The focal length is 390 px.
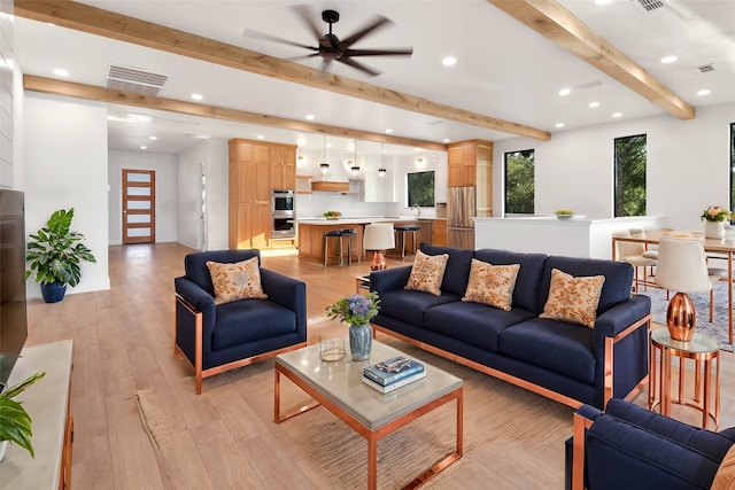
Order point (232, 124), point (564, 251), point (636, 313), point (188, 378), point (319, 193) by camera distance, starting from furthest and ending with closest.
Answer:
point (319, 193), point (232, 124), point (564, 251), point (188, 378), point (636, 313)

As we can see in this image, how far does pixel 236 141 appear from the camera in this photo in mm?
9109

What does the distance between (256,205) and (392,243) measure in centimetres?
600

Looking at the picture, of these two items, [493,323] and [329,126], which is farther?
[329,126]

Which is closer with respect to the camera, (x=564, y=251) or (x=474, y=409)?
(x=474, y=409)

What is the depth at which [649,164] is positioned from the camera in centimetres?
709

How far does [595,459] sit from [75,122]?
674cm

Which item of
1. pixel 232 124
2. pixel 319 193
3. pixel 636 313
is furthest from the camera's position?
pixel 319 193

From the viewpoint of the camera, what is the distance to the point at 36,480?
1177 mm

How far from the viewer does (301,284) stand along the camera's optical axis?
316 centimetres

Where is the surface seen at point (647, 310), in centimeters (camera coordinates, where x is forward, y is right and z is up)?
(253, 182, -43)

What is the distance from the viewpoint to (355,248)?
8.68 m

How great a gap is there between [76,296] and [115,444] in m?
4.15

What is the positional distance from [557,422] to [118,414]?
2.64 metres

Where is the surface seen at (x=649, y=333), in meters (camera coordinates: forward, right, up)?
(2.49, 1.80, -0.56)

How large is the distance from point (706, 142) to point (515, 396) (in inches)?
257

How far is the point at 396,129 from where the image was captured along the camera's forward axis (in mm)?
8031

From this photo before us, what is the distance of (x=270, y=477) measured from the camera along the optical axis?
186 centimetres

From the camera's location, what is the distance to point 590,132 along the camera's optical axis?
7836mm

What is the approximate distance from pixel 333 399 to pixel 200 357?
4.12 ft

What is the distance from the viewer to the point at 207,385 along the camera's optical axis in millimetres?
2795

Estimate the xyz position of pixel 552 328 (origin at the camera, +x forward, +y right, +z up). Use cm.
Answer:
(255, 121, -55)
